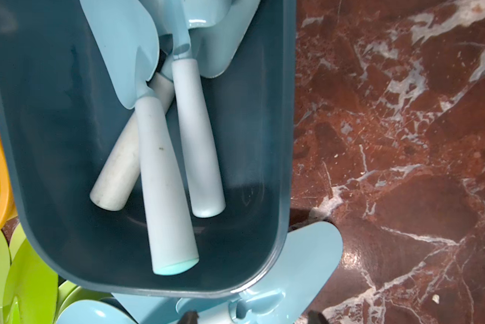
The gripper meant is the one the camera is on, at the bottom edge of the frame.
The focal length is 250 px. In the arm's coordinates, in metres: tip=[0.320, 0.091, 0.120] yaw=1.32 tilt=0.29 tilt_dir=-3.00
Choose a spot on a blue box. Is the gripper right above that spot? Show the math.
Blue box: at (49, 147)
Where the gripper would land: (264, 254)
Gap right in the picture ~ -0.148 m
Gap up in the picture ~ 0.053 m
Picture right, in the arm's axes = (cos(yaw), sin(yaw)) = (cos(1.32), sin(1.32)) = (0.248, 0.969)
Picture up, in the arm's axes = (-sin(yaw), cos(yaw)) = (-0.969, 0.248)
Move = gap right * picture right + gap up * picture up = -0.148 * (0.248, 0.969) + 0.053 * (-0.969, 0.248) = (-0.088, -0.130) m
New position = tip + move = (0.320, 0.091) + (-0.088, -0.130) = (0.232, -0.039) m
Distance to move = sqrt((-0.088)**2 + (-0.130)**2) = 0.157 m
Lined up (within 0.02 m)? 0.157 >= 0.02, so no
